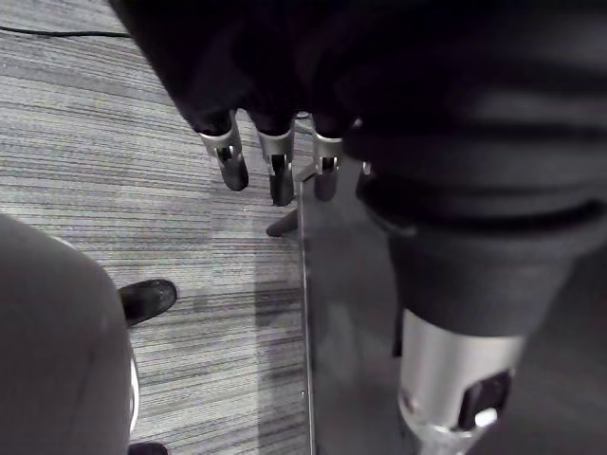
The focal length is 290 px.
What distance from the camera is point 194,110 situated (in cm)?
9.7

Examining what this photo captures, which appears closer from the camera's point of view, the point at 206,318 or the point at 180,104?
the point at 180,104

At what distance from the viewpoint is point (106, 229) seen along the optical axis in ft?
1.640

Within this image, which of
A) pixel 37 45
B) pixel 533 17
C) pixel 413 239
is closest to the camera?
pixel 533 17

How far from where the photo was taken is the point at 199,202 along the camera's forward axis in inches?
22.03

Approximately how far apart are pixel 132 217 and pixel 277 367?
410 mm

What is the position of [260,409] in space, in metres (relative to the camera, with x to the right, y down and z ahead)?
(-0.103, 0.352, 0.587)

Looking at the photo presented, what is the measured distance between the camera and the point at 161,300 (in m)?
0.508

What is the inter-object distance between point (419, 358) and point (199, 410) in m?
0.593

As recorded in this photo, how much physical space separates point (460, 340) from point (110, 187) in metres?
0.598

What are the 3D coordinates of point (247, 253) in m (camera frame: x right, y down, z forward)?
(-0.132, 0.035, 0.593)

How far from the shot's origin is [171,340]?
52.8 cm

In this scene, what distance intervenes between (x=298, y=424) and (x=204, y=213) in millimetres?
491

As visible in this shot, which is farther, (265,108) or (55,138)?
(55,138)

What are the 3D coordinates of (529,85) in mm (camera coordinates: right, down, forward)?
(33, -23, 43)

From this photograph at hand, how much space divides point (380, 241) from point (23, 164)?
1.914 feet

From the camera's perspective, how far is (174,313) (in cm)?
53.3

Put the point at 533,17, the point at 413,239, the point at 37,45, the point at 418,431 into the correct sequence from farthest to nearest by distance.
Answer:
the point at 37,45 > the point at 418,431 > the point at 413,239 > the point at 533,17

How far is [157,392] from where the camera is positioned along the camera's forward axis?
51.6 cm

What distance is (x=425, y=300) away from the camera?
0.072 meters

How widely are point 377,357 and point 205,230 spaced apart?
40.7cm

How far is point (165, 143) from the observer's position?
0.547m
